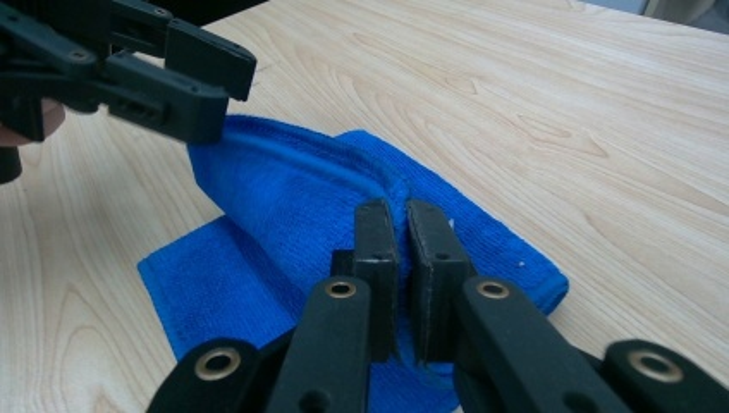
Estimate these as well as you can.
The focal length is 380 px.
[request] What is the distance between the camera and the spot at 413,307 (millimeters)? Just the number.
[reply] 82
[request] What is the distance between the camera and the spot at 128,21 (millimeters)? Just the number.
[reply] 168
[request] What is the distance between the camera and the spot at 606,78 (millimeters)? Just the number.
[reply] 272
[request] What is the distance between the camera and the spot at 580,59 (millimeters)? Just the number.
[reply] 293
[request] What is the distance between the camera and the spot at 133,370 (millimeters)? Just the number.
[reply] 168
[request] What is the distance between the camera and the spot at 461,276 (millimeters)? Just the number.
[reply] 75
